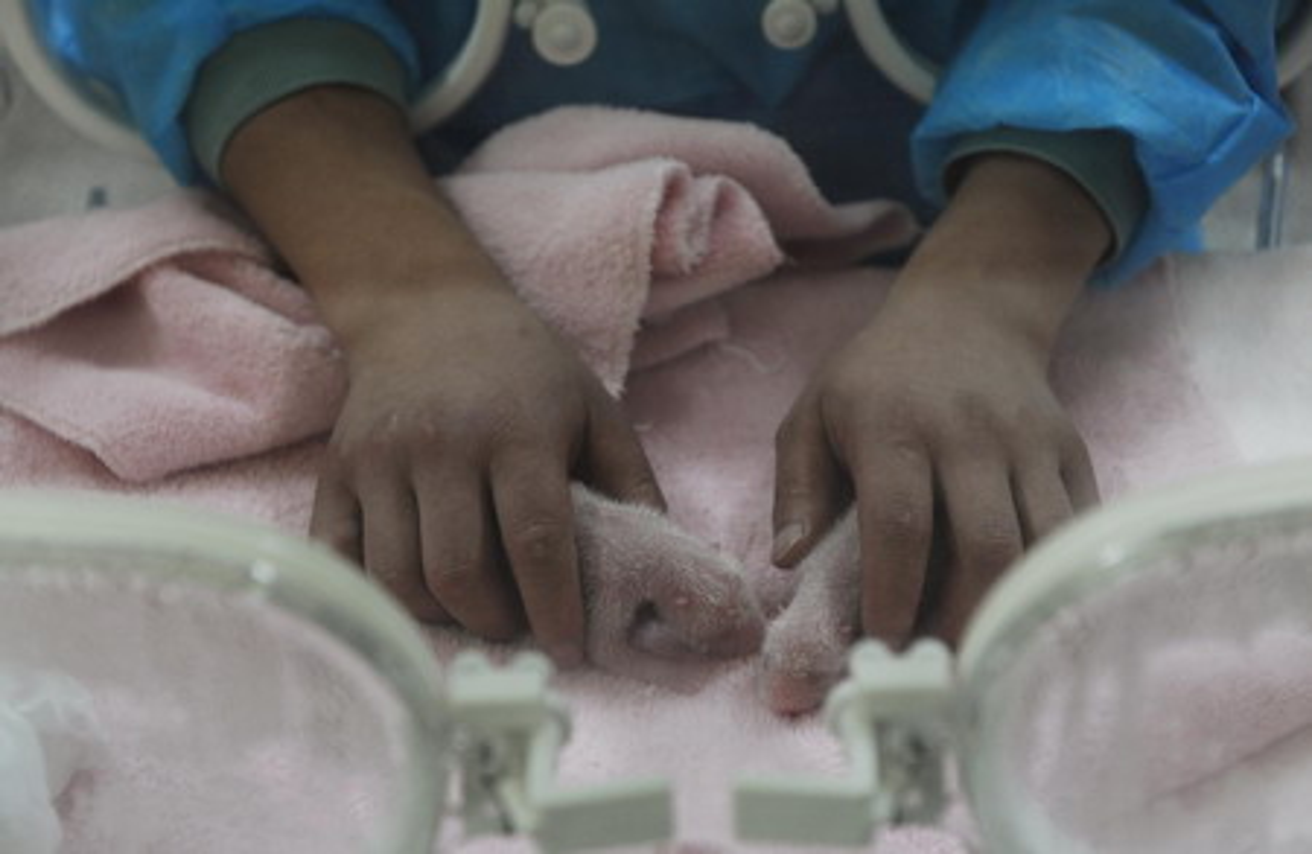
the white clamp seen at (529,765) depth (inches): 29
